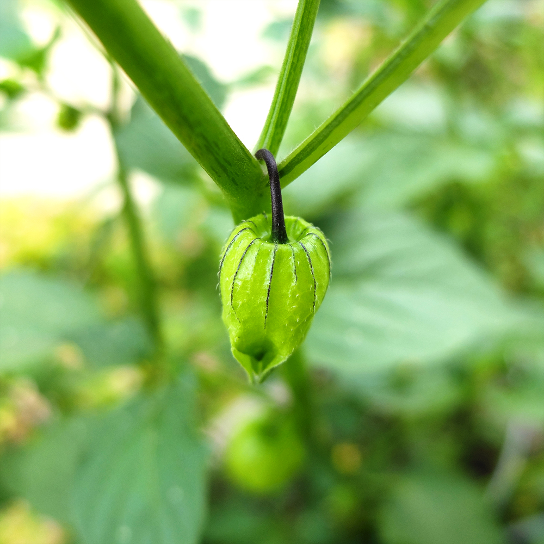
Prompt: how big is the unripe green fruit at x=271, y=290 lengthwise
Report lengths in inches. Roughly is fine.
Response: Roughly 1 in

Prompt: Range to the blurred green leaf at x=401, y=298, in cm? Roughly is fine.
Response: Roughly 19 cm

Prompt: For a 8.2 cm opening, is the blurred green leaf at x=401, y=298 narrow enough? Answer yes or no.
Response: Yes

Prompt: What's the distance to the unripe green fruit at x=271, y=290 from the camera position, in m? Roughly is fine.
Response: Roughly 0.10 m

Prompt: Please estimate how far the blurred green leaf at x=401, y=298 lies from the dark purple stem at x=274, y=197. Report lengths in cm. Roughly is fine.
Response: Roughly 10 cm

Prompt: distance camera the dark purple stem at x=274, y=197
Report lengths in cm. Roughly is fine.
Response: Roughly 10 cm

